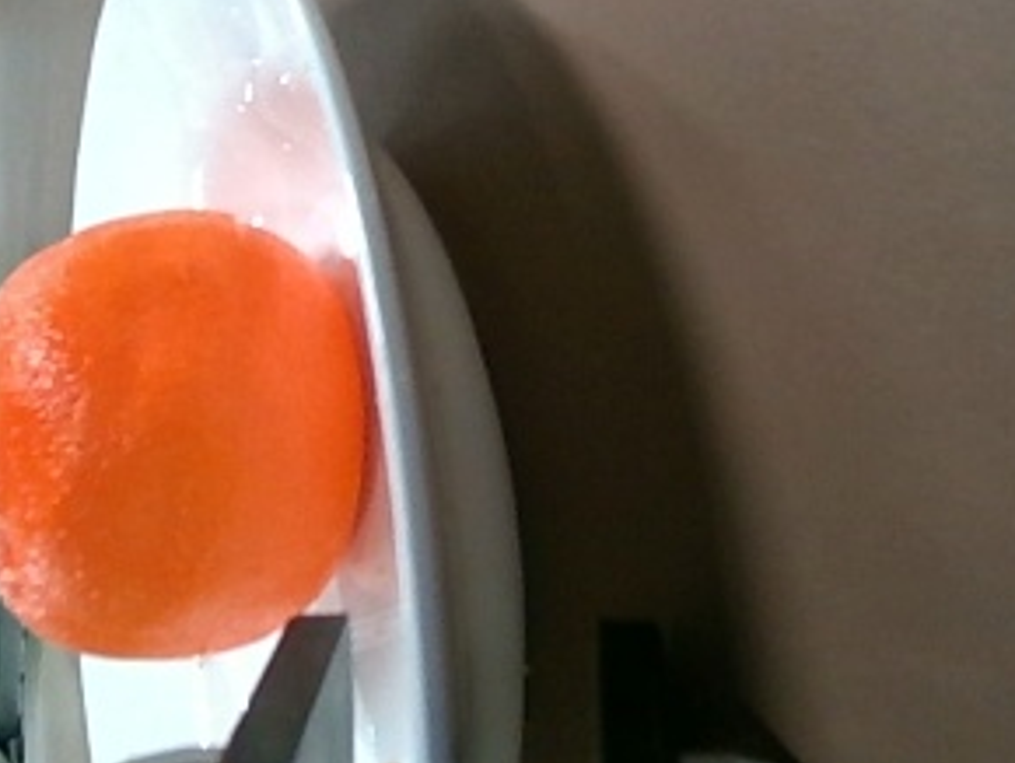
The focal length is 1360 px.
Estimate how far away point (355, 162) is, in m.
0.140
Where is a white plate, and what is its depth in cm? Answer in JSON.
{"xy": [218, 106], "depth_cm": 24.9}
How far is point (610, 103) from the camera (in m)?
0.161
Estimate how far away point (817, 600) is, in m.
0.130
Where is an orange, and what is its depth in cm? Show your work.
Position in the image: (173, 358)
Edges: (176, 211), (176, 652)
Size in pixels = 652 - 211 = 441 px
Real size: about 6.6 cm
Depth = focal length * real size / size in pixels = 1360 * 6.6 / 441 = 20.4 cm
